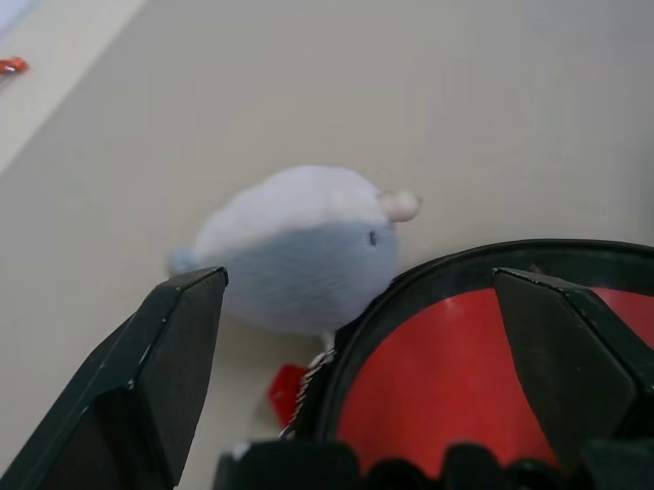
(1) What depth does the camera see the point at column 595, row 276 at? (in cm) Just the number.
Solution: 15.5
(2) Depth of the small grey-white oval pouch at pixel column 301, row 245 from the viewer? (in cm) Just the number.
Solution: 14.4
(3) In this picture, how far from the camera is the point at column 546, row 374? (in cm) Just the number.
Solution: 8.0
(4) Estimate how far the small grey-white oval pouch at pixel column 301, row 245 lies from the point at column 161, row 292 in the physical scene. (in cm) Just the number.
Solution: 7.2
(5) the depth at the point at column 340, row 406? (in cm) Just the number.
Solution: 15.1
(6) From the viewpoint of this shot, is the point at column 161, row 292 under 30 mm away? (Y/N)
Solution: N
